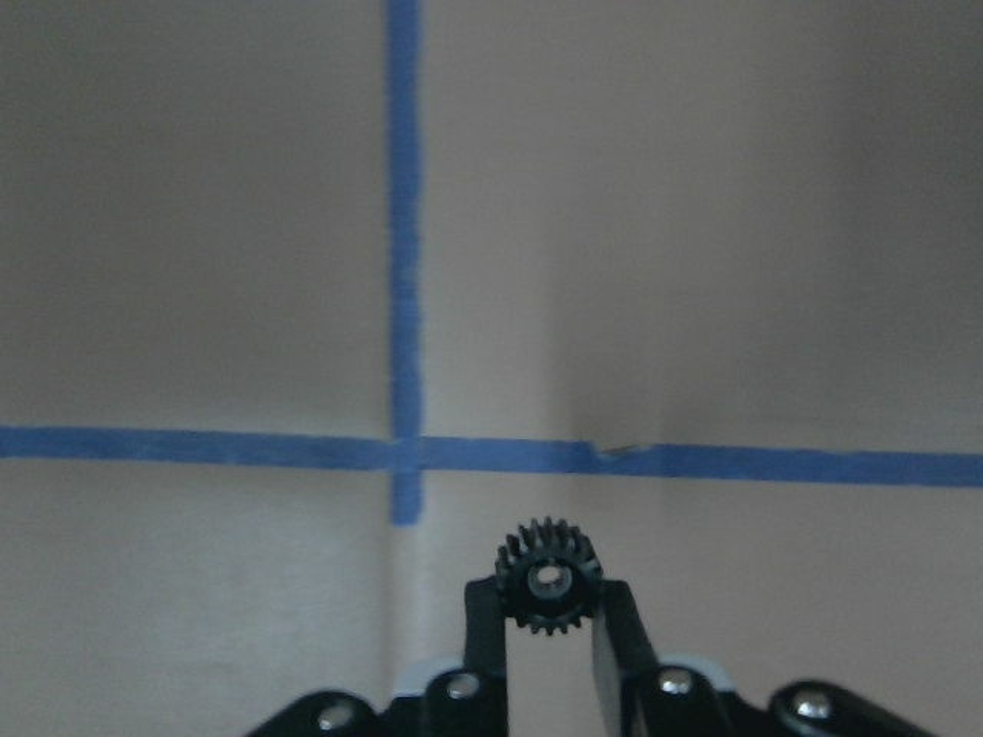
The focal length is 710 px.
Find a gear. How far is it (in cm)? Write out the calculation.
Location: (533, 598)
Endpoints: (549, 519), (549, 633)
Size in pixels = 633 − 519 = 114 px
Real size ≈ 2.3 cm
Distance from the camera = focal length × real size ÷ size in pixels = 710 × 2.3 ÷ 114 = 14.3 cm
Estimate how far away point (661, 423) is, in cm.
20.5
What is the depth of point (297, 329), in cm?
20.6
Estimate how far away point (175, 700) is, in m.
0.219
